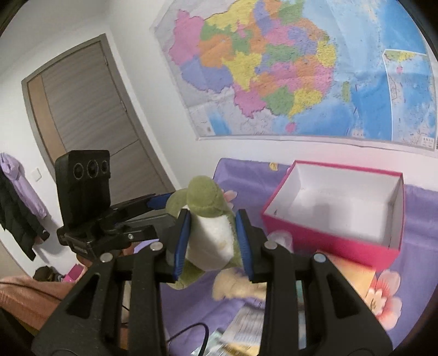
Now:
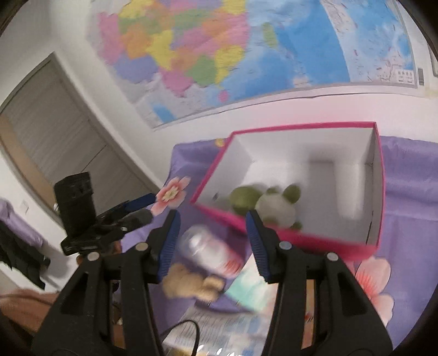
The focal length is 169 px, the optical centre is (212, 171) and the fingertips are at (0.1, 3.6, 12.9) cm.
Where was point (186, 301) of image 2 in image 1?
[240, 301]
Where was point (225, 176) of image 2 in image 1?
[285, 195]
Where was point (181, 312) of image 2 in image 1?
[235, 311]
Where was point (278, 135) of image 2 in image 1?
[332, 171]
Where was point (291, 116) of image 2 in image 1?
[341, 158]
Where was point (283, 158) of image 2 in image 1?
[329, 190]
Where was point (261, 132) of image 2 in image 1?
[318, 165]
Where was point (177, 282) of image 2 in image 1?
[233, 283]
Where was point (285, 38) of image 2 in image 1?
[356, 98]
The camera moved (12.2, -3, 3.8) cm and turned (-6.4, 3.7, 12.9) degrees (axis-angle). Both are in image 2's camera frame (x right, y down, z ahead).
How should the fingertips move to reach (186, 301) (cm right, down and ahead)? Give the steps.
Same point in image 1: (240, 301)
Lens distortion: too large to triangulate
Estimated depth ≈ 23.7 cm
Right of the camera ≈ -4.8 cm
Down from the camera ≈ 23.6 cm
Offset = (right, down, depth) - fingertips = (-4.8, 23.6, 23.7) - (0.1, 3.6, 12.9) = (-4.9, 20.0, 10.8) cm
Between the fingers? no
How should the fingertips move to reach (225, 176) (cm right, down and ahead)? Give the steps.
Same point in image 1: (285, 195)
Lens distortion: too large to triangulate
Estimated depth ≈ 33.7 cm
Right of the camera = (x - centre x) · depth / focal length = (225 - 212) · 33.7 / 169 = 2.6 cm
Down from the camera = (y - centre y) · depth / focal length = (176 - 171) · 33.7 / 169 = 1.0 cm
Offset = (right, down, depth) - fingertips = (2.6, 1.0, 33.7) - (0.1, 3.6, 12.9) = (2.5, -2.6, 20.8) cm
Between the fingers? no
